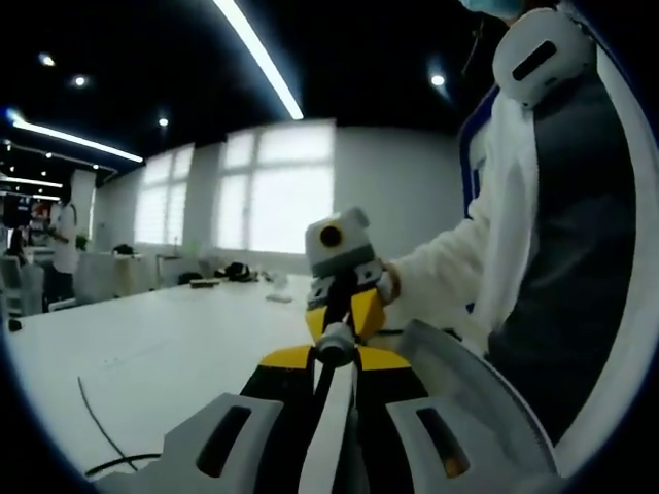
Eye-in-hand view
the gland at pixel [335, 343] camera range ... 11 centimeters
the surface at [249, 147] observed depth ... 261 centimeters
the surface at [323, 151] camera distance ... 253 centimeters
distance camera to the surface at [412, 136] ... 243 centimeters
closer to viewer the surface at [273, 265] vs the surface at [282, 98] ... the surface at [282, 98]
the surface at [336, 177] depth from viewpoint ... 253 centimeters
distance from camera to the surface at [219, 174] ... 264 centimeters
